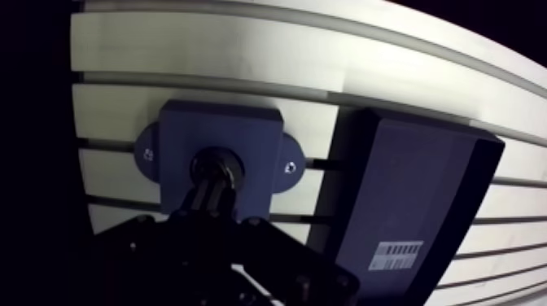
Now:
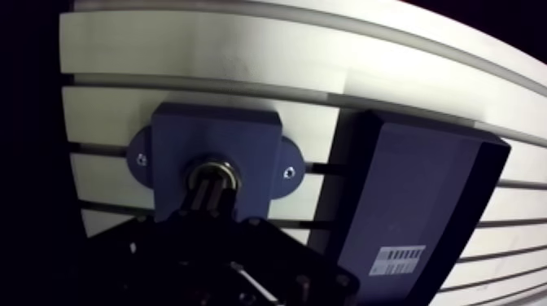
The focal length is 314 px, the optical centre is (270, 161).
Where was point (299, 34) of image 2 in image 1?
[300, 35]
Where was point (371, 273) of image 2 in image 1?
[370, 268]
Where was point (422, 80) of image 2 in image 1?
[418, 80]
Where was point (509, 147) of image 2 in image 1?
[503, 144]
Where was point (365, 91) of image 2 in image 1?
[363, 90]
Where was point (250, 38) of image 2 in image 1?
[253, 39]
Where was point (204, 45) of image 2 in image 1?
[210, 46]
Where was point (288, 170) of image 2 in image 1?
[289, 165]
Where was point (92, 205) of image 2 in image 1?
[99, 200]
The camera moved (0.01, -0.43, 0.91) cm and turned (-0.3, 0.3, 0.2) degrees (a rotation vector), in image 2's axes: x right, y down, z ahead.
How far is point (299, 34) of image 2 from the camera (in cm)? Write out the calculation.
Match in image 1: (300, 35)
Lens distortion: too large to triangulate
Estimated depth ~ 17.5 cm
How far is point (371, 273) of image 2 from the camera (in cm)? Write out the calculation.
Match in image 1: (370, 268)
Lens distortion: too large to triangulate
Estimated depth ~ 26.6 cm
